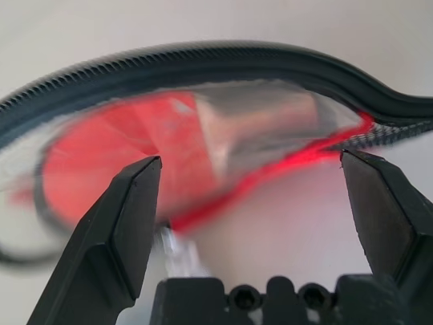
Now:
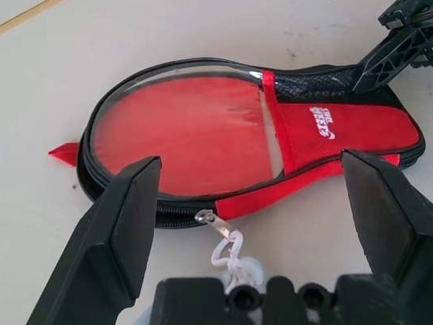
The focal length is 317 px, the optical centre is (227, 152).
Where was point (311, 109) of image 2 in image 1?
moved
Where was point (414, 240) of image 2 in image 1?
on the gripper
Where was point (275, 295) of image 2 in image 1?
on the gripper
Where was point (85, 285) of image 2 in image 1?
on the gripper
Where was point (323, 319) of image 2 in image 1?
on the gripper
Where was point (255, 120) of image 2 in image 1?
moved
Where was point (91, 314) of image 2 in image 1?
on the gripper
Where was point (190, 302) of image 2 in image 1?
on the gripper
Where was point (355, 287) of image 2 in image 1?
on the gripper
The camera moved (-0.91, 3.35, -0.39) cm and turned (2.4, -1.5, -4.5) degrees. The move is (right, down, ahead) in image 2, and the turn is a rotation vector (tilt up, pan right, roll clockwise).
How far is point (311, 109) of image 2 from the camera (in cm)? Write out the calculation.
Match in image 1: it moved, so can't triangulate
Estimated depth ≈ 27.5 cm
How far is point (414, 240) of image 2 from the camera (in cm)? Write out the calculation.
Match in image 1: it moves with the camera, so can't triangulate
Estimated depth ≈ 7.4 cm
